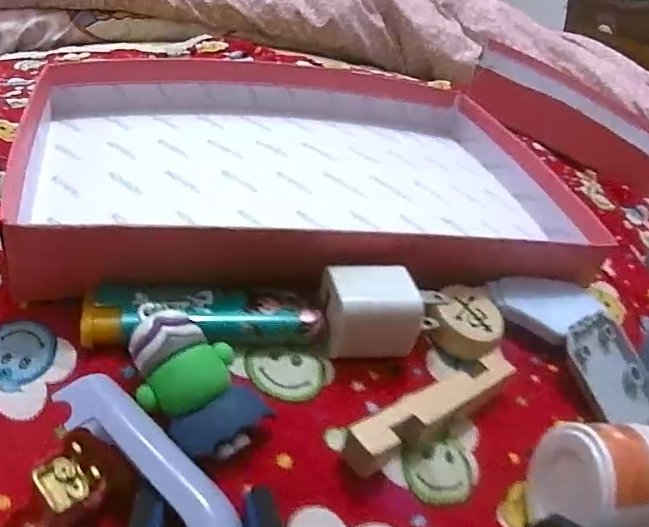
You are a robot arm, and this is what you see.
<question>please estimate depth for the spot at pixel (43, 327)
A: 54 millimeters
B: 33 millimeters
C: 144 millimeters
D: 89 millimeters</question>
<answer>C</answer>
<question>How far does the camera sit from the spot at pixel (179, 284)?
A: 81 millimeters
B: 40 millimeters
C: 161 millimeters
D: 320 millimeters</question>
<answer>C</answer>
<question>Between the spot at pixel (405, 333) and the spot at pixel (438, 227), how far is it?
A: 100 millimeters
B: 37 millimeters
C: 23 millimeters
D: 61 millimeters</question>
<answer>A</answer>
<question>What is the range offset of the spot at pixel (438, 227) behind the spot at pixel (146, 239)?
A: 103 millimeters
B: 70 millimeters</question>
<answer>A</answer>
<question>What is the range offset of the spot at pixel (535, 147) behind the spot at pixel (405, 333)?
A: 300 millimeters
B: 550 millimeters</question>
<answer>A</answer>
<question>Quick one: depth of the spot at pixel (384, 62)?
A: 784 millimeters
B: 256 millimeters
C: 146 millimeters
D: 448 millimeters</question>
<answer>A</answer>
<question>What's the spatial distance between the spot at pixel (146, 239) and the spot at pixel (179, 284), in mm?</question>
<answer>21 millimeters</answer>
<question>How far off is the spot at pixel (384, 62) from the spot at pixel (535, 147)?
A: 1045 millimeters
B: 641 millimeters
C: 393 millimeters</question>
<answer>C</answer>
